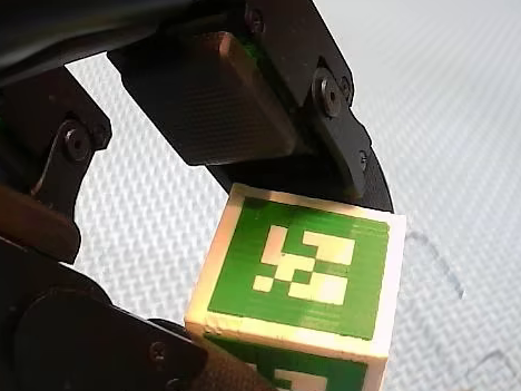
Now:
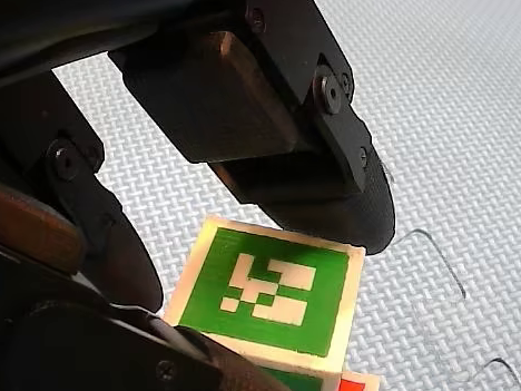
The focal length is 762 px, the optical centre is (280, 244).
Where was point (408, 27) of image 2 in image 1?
[398, 51]
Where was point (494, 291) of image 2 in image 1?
[491, 290]
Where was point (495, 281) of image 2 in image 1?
[491, 281]
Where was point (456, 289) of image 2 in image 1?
[453, 288]
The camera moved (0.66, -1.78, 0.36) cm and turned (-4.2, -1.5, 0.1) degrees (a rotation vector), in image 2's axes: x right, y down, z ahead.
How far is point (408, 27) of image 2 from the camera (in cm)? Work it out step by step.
Match in image 1: (398, 51)
Lens distortion: too large to triangulate
Estimated depth ≈ 36.1 cm
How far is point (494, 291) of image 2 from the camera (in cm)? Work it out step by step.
Match in image 1: (491, 290)
Lens distortion: too large to triangulate
Estimated depth ≈ 23.7 cm
